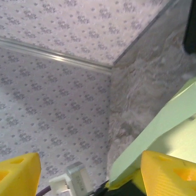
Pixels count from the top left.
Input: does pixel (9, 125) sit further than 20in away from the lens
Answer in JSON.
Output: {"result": true}
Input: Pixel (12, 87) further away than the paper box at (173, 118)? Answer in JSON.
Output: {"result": true}
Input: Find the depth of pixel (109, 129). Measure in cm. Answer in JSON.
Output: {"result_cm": 75.5}
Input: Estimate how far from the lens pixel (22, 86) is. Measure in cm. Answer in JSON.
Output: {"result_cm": 73.4}
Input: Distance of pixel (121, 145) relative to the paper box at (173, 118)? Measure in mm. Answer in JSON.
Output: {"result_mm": 495}
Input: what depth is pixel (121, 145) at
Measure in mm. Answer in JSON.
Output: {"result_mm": 631}
